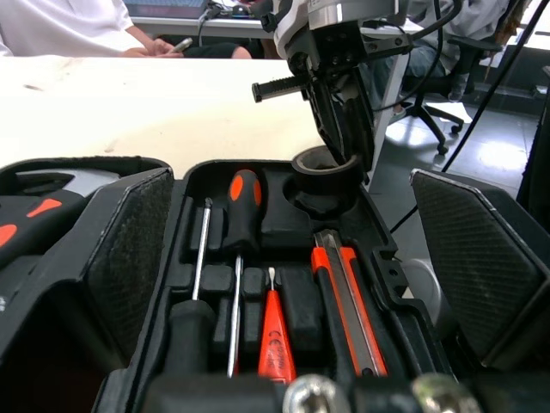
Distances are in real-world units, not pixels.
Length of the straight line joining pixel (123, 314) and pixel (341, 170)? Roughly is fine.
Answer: 196 mm
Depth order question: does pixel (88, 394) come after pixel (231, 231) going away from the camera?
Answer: no
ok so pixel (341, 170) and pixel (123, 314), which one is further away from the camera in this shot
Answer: pixel (341, 170)
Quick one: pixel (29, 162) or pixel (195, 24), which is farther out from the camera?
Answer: pixel (195, 24)
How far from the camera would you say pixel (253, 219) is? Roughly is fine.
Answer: 227 mm
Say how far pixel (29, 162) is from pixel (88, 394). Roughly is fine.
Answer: 254 mm
